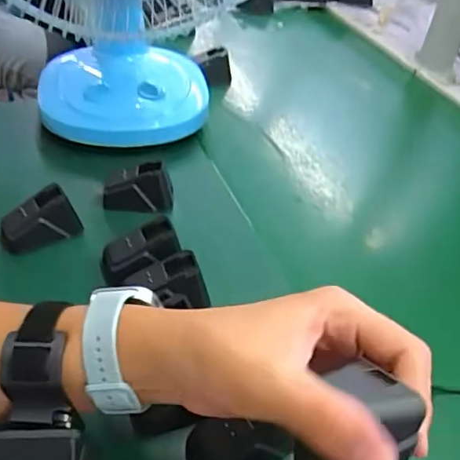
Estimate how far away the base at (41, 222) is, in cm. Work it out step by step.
Opposite edges: (1, 244), (72, 206)
True size ≈ 7.4 cm
Size in pixels = √((72 - 1)² + (244 - 206)²) = 81 px
Focal length ≈ 530 px
Distance = focal length × true size / size in pixels = 530 × 7.4 / 81 = 48.4 cm
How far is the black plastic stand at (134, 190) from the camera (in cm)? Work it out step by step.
Opposite edges: (103, 187), (172, 187)
True size ≈ 6.8 cm
Size in pixels = 172 - 103 = 69 px
Distance = focal length × true size / size in pixels = 530 × 6.8 / 69 = 52.2 cm
